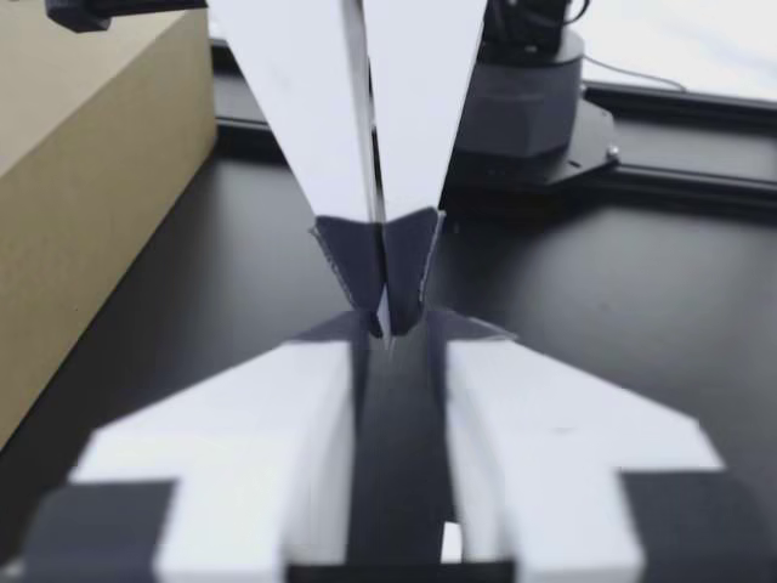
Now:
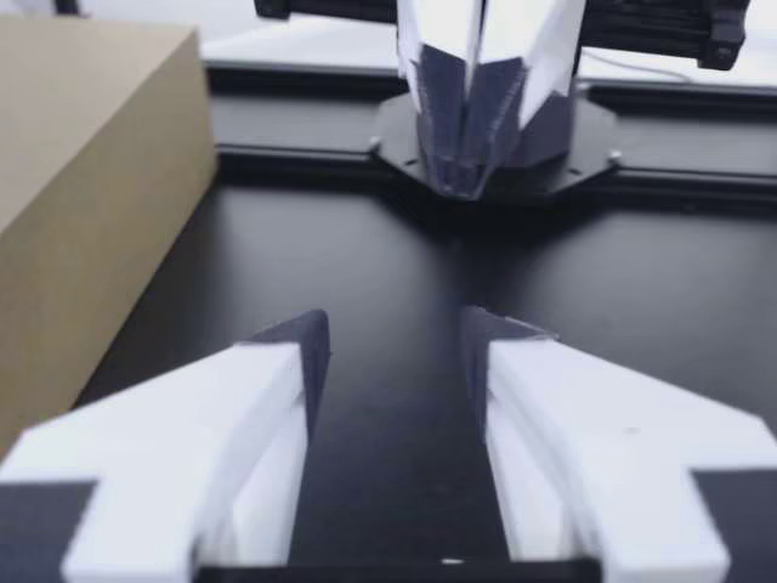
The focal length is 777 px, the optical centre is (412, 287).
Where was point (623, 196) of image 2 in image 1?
[621, 192]
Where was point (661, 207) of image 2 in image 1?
[657, 205]
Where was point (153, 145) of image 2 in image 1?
[157, 105]
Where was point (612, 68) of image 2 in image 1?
[612, 73]
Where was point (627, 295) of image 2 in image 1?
[624, 285]
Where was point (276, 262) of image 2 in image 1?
[273, 234]
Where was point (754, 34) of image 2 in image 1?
[749, 52]
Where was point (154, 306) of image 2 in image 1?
[148, 268]
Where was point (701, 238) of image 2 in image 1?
[696, 236]
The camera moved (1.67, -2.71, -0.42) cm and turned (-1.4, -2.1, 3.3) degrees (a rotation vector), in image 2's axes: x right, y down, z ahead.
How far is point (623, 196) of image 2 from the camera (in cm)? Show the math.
In image 1: (621, 192)
Lens distortion: small
With the camera's turn undone = (621, 192) rotated by (1.4, 2.1, -3.3) degrees = (646, 159)
Parallax in y = 159 - 196 = -37 px
Pixels from centre = 159 - 287 = -128 px
Depth = (focal length * move down - pixels from centre * move ahead) / parallax = (777 * (-2.71) - (-128) * (-0.42)) / (-37) = (-2105.67 - 53.76) / (-37) = -2159.43 / (-37) = 58.4 cm
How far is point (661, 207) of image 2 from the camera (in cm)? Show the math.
In image 1: (657, 205)
Lens distortion: small
With the camera's turn undone = (657, 205) rotated by (1.4, 2.1, -3.3) degrees = (684, 170)
Parallax in y = 170 - 207 = -37 px
Pixels from centre = 170 - 287 = -117 px
Depth = (focal length * move down - pixels from centre * move ahead) / parallax = (777 * (-2.71) - (-117) * (-0.42)) / (-37) = (-2105.67 - 49.14) / (-37) = -2154.81 / (-37) = 58.2 cm
